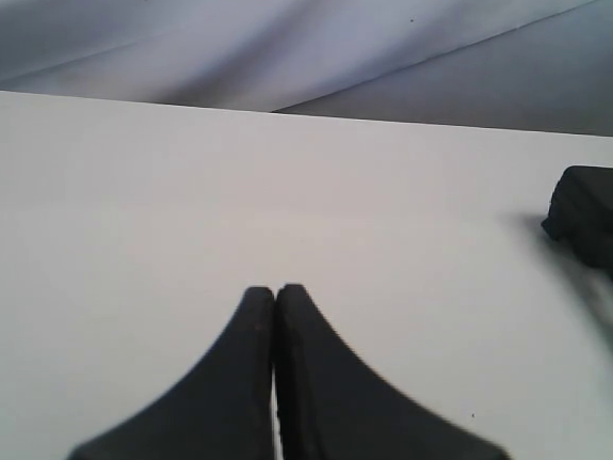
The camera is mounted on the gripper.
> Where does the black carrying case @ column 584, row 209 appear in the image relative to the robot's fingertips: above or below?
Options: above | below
above
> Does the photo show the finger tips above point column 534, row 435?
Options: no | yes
yes
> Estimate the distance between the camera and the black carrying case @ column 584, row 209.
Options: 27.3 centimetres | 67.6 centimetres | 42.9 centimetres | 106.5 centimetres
42.9 centimetres
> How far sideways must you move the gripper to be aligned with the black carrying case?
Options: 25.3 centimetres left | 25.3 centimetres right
25.3 centimetres right
